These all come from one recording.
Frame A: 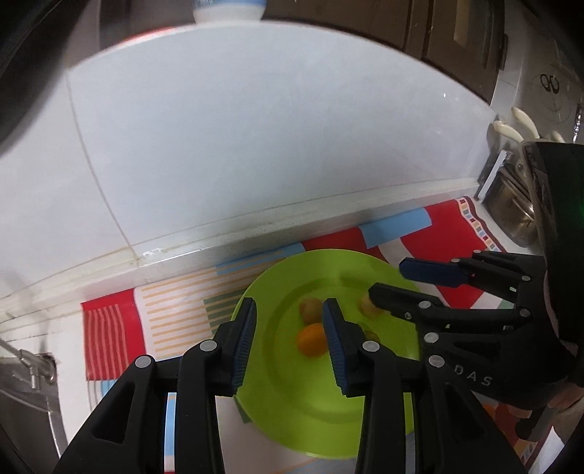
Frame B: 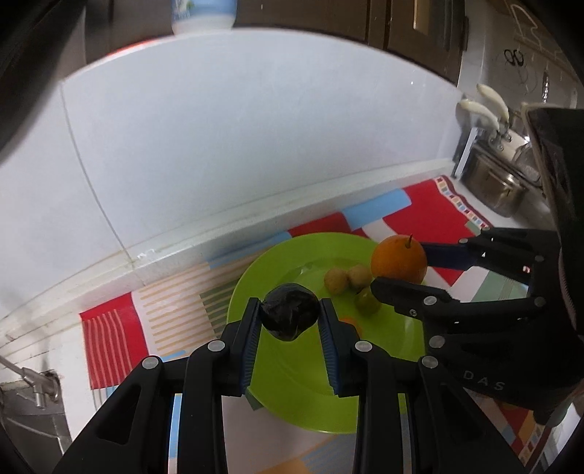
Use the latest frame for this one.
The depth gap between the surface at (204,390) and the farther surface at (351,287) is 18.1 cm.
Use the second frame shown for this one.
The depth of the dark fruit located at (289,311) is 9.7 cm.
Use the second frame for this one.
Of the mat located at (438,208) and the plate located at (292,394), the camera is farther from the mat.
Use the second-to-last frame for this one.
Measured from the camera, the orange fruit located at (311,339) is 18.3 cm away.
